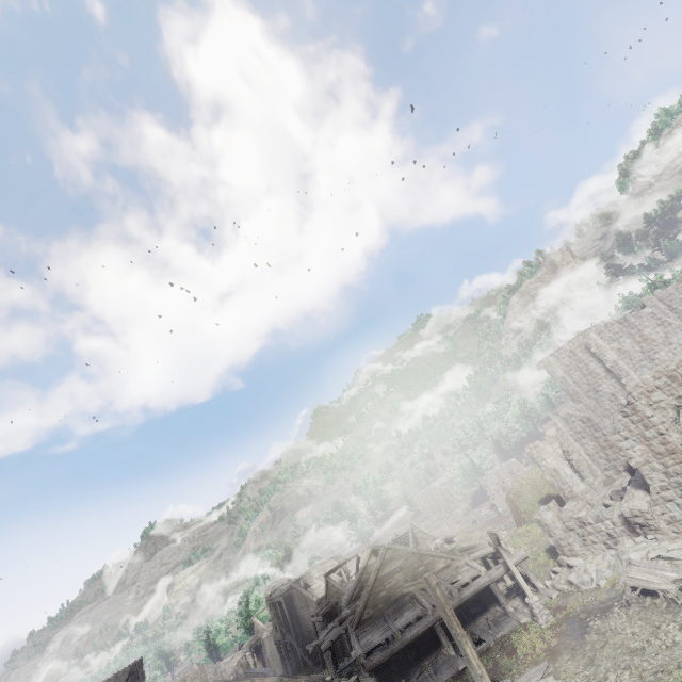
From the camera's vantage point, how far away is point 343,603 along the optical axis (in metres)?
31.7

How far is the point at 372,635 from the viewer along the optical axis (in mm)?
19844

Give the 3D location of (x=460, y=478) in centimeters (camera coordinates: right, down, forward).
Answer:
(2303, 2651, 6550)

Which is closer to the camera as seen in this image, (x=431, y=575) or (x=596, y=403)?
(x=431, y=575)

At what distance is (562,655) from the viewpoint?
15.0 meters

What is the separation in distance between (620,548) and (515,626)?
7417mm

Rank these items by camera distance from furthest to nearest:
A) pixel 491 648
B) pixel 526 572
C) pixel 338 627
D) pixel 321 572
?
pixel 321 572
pixel 338 627
pixel 526 572
pixel 491 648

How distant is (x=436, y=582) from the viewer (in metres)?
10.6

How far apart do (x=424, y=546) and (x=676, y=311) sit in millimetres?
37768

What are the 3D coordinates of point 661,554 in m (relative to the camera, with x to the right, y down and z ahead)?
(15.77, 10.52, 16.80)

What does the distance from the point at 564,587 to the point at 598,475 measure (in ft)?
39.6

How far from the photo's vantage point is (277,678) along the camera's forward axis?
58.0 feet

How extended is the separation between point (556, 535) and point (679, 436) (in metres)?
9.39

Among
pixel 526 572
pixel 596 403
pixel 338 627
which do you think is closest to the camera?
pixel 526 572

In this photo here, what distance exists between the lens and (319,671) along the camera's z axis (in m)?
41.0

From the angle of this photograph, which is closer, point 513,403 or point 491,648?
point 491,648

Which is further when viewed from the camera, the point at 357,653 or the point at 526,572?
the point at 526,572

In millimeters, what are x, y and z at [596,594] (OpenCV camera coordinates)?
(13180, 13069, 17609)

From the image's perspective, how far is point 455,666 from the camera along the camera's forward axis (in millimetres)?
18125

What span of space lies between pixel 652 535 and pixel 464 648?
15.5 meters

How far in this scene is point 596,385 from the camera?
36.4m

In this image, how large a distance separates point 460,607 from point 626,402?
1606 centimetres

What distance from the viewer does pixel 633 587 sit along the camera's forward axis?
16.8 metres
